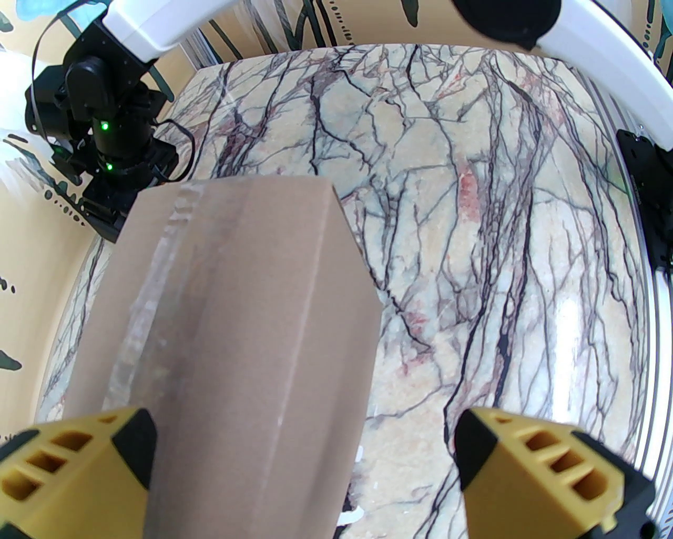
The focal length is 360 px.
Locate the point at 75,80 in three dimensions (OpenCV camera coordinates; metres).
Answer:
(-0.158, -0.123, 0.176)

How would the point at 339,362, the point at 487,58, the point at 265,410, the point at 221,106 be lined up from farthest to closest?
the point at 221,106 → the point at 487,58 → the point at 339,362 → the point at 265,410

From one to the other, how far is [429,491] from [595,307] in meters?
0.213

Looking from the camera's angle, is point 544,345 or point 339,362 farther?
point 544,345

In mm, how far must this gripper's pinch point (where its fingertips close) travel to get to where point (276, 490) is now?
46

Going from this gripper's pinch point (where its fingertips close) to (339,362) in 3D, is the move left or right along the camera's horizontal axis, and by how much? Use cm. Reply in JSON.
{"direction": "right", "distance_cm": 2.2}

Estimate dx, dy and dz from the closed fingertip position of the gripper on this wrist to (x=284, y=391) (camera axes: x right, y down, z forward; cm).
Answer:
(-0.2, 0.1, 2.7)

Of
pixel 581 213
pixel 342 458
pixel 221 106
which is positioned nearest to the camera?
pixel 342 458

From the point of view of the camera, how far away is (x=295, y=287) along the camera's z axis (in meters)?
0.135

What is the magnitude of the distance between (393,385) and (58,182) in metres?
0.507

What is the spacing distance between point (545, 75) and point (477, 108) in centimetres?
16.3

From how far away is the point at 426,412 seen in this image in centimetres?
24.2

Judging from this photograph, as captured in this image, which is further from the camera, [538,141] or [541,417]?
[538,141]

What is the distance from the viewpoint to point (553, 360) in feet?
0.732

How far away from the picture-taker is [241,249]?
0.148 meters

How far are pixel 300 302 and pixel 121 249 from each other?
4.51 inches

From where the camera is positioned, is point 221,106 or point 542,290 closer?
point 542,290

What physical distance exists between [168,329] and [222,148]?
0.367 metres

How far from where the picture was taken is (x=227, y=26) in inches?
22.28

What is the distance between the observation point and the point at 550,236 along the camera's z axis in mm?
269

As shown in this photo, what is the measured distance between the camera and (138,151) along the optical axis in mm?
279

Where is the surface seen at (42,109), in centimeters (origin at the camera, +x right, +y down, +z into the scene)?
(-22.8, -13.0, 21.3)

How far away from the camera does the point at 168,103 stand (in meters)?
0.597

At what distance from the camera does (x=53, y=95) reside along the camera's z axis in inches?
8.01

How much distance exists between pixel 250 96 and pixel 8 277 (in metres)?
0.453

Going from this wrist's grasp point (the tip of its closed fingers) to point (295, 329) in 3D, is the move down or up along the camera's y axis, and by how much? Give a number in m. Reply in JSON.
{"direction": "up", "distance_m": 0.020}

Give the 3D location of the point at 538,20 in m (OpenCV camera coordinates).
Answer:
(0.122, -0.124, 0.114)
